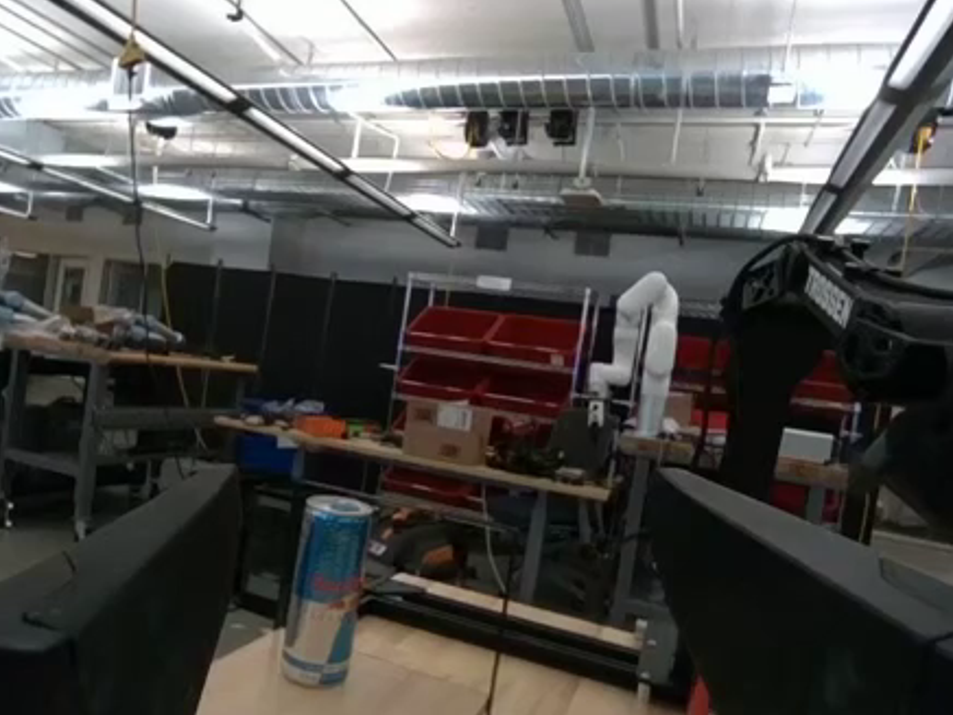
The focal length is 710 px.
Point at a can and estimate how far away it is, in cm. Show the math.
Position in the image: (328, 584)
Edges: (311, 686), (341, 498)
Size in the image = sqrt((341 - 311)^2 + (686 - 498)^2) = 190 px
Actual size: about 14.2 cm
Distance from the camera = focal length * actual size / size in the image = 710 * 14.2 / 190 = 53.1 cm
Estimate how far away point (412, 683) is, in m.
0.56
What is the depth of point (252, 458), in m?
3.50
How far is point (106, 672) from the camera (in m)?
0.06
